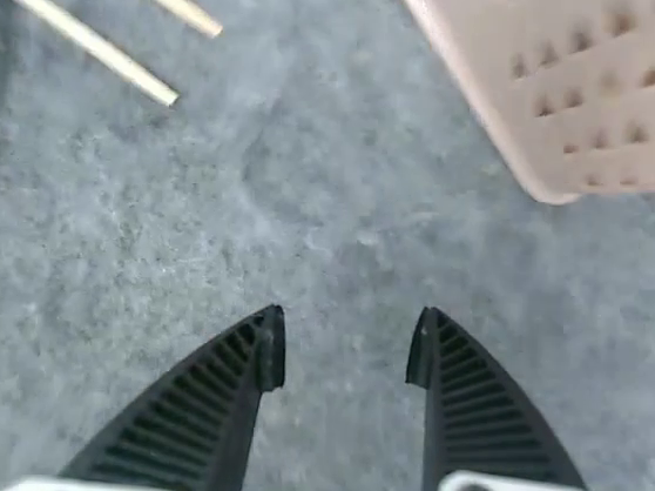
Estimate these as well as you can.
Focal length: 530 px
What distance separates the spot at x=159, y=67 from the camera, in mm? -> 186 mm from the camera.
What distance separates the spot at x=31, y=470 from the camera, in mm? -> 180 mm from the camera.
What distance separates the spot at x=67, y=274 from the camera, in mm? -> 182 mm from the camera.
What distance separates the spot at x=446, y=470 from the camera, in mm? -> 83 mm from the camera.
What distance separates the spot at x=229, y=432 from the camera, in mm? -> 92 mm from the camera.
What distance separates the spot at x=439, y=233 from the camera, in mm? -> 209 mm from the camera.
